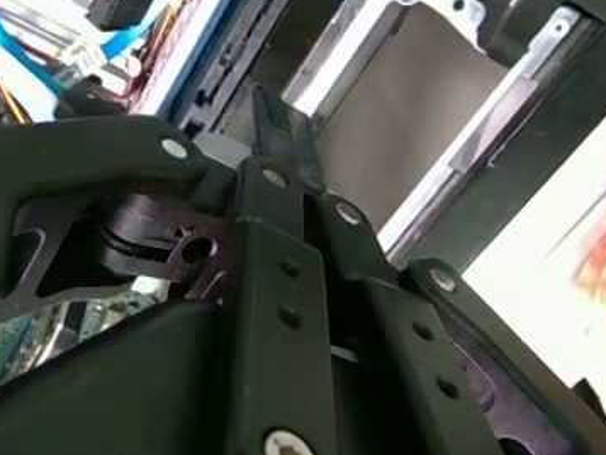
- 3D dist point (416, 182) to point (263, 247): 6 inches.
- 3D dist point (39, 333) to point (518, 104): 11 inches.
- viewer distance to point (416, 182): 10 inches.
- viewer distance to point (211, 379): 3 inches.
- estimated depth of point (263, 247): 4 inches.
